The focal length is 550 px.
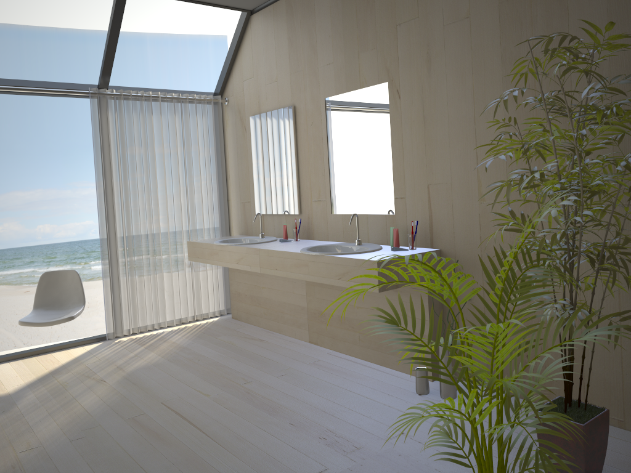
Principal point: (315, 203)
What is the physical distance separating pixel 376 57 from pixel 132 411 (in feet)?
8.59

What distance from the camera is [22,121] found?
13.3 meters

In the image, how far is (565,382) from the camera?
2.08 metres

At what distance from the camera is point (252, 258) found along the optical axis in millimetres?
3985

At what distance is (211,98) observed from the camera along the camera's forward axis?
5.10 metres

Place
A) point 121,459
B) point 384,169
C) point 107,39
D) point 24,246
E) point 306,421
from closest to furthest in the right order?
point 121,459
point 306,421
point 384,169
point 107,39
point 24,246

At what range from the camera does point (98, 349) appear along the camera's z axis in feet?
14.2

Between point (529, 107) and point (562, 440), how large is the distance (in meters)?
1.56

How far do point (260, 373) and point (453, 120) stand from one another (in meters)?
2.00

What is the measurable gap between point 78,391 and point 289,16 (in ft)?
10.1

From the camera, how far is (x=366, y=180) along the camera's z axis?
3.76 metres

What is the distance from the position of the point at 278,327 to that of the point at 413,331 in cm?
285

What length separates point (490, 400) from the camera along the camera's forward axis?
1.58 metres

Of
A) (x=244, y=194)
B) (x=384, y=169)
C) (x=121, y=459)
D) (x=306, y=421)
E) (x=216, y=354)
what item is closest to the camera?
(x=121, y=459)

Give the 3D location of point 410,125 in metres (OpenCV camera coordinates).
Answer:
(0.59, -0.49, 3.41)

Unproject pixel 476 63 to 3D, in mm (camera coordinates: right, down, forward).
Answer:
(887, -771, 3001)

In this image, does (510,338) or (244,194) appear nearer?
(510,338)

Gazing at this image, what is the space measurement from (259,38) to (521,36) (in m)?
2.52

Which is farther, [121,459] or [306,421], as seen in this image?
[306,421]

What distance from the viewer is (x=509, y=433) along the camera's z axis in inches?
58.6

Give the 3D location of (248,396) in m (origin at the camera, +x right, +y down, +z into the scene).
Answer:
(-0.39, 1.12, 3.16)

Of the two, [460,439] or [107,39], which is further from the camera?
[107,39]

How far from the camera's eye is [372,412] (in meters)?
2.84
